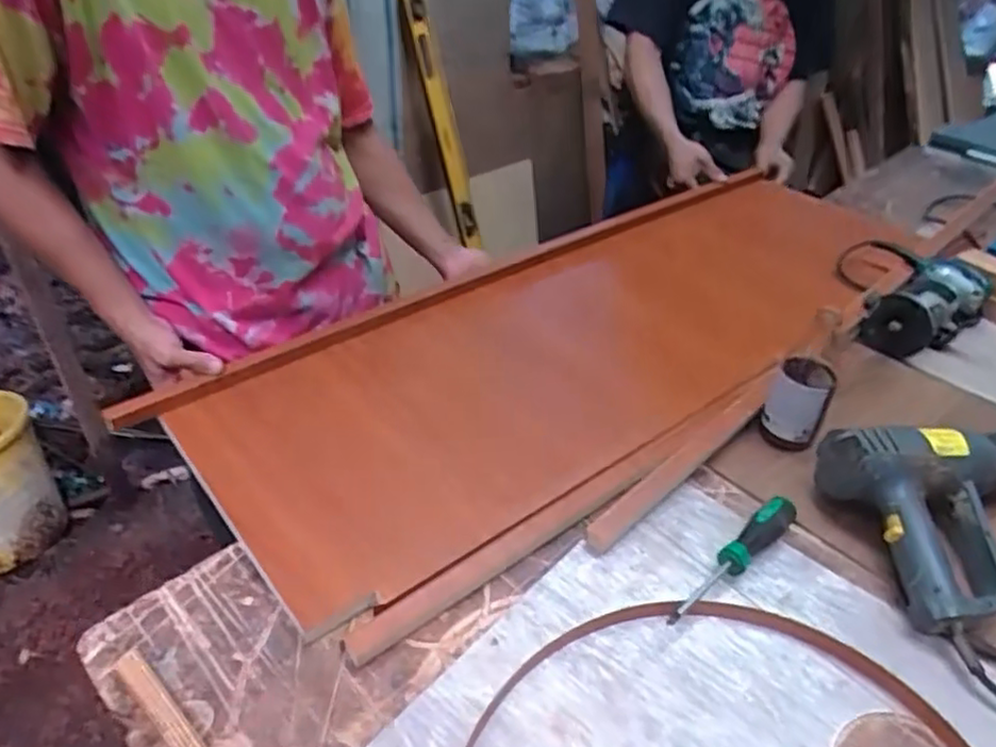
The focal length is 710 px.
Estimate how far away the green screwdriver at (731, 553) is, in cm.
65.3
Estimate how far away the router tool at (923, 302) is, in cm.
95.7
